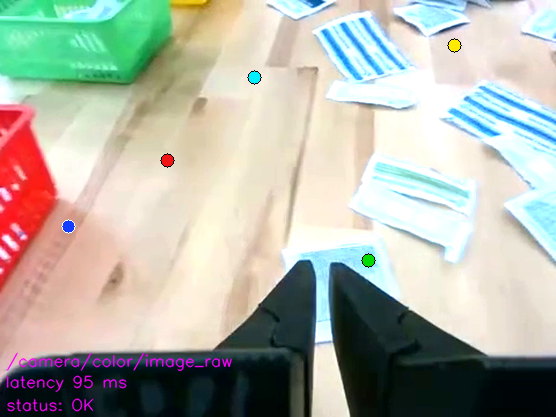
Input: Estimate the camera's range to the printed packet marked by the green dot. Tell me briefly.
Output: Depth: 0.183 meters.
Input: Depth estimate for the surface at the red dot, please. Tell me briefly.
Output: Somewhere near 0.244 meters.
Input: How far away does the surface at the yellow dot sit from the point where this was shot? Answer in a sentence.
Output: The depth is 0.300 meters.
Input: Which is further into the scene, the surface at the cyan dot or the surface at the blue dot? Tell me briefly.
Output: The surface at the cyan dot, I'd say.
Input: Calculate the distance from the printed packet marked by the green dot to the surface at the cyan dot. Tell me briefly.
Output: Close to 0.181 meters.
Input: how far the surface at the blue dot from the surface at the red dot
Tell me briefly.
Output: About 0.070 meters, straight-line.
